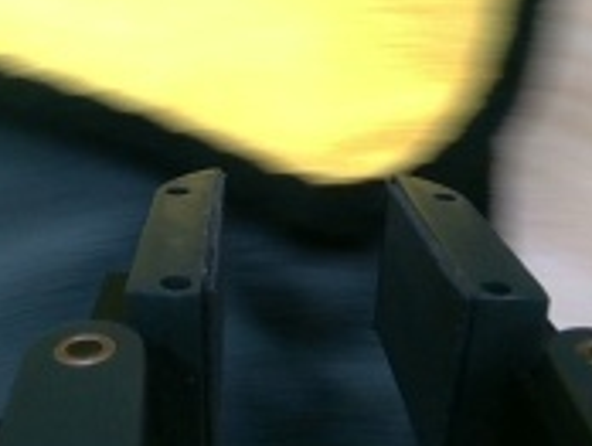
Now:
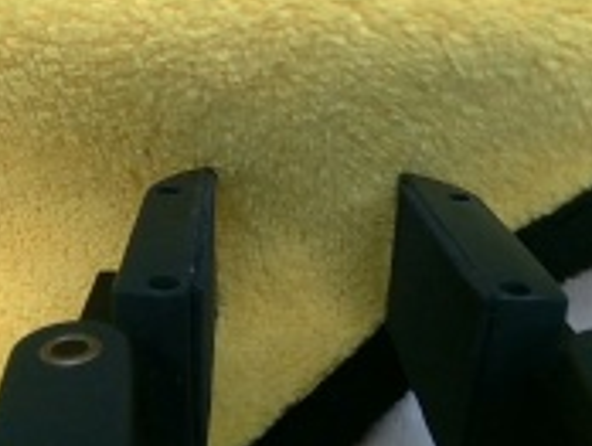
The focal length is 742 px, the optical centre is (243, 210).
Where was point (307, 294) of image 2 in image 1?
hidden
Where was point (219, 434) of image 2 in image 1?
out of view
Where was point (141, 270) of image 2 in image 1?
on the gripper
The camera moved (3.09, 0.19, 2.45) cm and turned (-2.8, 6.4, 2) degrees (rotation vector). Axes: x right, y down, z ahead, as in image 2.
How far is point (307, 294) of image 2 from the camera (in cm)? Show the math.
Same point in image 1: hidden, so can't triangulate
Estimated depth ≈ 9.9 cm
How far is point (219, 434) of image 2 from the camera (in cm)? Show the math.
Same point in image 1: out of view, so can't triangulate
Estimated depth ≈ 9.1 cm
